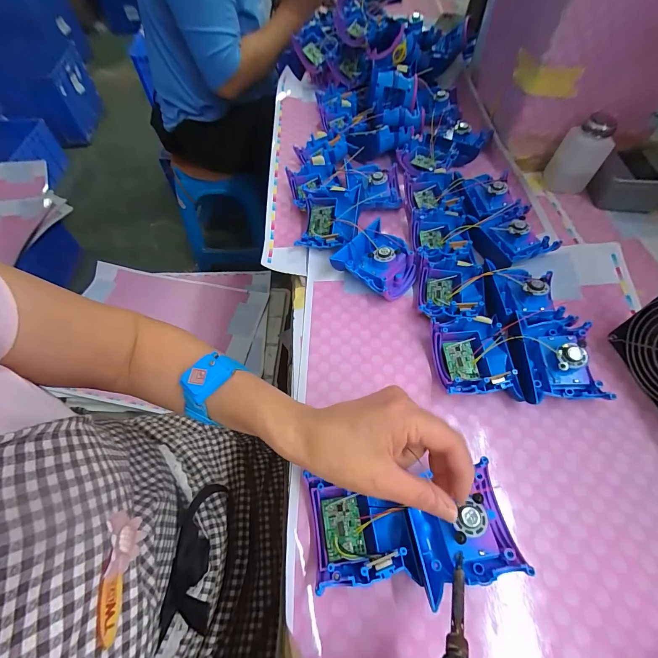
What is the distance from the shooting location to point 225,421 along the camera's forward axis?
0.269 metres

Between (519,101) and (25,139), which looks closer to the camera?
(519,101)

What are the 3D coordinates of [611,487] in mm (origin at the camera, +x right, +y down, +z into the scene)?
(256, 143, 299)

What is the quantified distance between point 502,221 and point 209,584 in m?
0.565

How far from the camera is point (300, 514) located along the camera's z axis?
288mm

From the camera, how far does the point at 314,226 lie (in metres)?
0.454

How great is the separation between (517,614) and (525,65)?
0.664m

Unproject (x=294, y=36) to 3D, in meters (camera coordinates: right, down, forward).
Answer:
(-0.068, -0.573, 0.647)

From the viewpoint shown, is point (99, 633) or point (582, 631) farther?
point (582, 631)

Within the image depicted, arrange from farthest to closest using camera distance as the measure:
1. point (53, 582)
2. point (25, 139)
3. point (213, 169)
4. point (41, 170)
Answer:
point (25, 139), point (41, 170), point (213, 169), point (53, 582)

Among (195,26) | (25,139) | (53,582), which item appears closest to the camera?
(53,582)

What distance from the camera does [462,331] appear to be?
0.357 meters

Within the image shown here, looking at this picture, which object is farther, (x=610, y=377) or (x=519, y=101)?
(x=519, y=101)

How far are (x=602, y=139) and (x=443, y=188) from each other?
230 millimetres

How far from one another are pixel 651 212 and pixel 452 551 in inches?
22.98

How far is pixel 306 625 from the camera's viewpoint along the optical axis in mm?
245

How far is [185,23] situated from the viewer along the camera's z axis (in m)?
0.697

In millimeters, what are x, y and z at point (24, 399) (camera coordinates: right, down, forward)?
(-167, 39, 181)

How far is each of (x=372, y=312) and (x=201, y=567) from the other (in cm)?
33.3

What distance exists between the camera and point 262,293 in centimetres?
98.8

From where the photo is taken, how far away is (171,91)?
835 mm

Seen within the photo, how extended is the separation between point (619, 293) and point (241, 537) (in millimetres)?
565

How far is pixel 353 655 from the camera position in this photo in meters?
0.241
